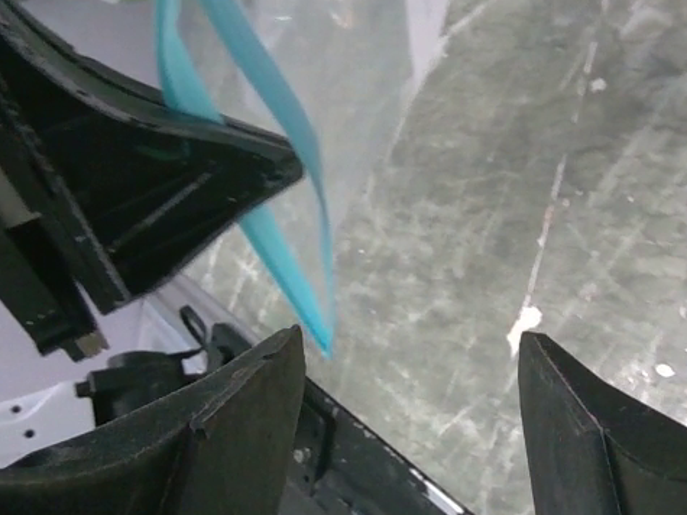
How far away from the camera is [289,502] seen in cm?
52.8

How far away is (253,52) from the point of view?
19.2 centimetres

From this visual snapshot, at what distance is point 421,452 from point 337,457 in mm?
93

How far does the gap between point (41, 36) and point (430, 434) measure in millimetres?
309

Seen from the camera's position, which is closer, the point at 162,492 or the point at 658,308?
the point at 162,492

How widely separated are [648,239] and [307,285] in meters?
0.16

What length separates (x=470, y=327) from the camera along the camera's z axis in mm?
368

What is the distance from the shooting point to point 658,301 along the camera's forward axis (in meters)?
0.27

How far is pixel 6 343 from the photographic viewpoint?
722 mm

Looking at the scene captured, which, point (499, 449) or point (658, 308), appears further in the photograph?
point (499, 449)

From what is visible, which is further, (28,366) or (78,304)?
(28,366)

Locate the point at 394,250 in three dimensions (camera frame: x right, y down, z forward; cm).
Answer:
(3.5, -0.4, 42.5)

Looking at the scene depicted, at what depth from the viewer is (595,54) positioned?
30.0 cm

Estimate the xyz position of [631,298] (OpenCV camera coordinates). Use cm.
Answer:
(13.8, 2.0, 28.4)

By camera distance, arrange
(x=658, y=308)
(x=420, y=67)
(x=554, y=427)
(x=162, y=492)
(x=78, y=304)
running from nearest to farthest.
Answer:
(x=162, y=492), (x=554, y=427), (x=78, y=304), (x=658, y=308), (x=420, y=67)

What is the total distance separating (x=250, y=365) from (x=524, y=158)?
25.8 cm

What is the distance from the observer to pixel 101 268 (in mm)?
196

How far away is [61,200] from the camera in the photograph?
179mm

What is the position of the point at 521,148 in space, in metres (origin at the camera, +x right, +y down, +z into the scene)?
(0.099, -0.061, 0.338)

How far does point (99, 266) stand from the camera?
0.20 m

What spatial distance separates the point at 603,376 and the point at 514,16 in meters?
0.20

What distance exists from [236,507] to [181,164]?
5.20 inches

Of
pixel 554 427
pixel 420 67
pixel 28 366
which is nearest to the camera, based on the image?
pixel 554 427
